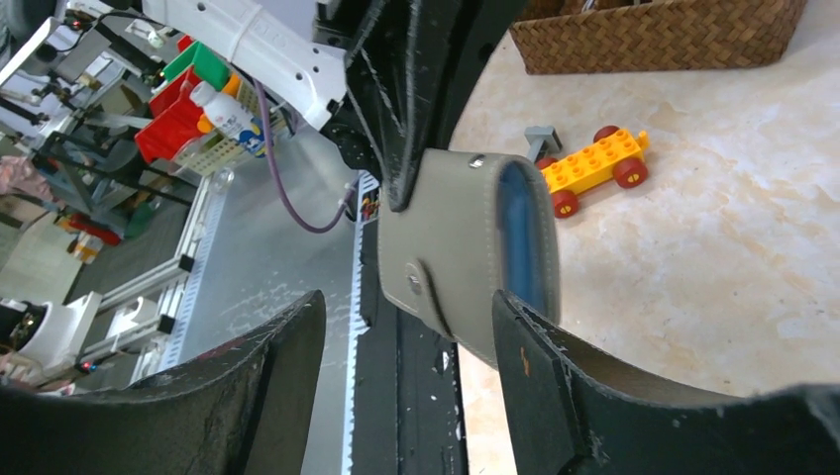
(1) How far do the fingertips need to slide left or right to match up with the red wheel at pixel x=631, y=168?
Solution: Right by 18.9 centimeters.
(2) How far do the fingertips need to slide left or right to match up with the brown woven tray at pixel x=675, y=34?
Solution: Right by 24.0 centimeters.
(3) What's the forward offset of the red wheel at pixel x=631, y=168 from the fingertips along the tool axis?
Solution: 20.8 centimeters.
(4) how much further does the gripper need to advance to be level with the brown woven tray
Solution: 31.6 centimeters.
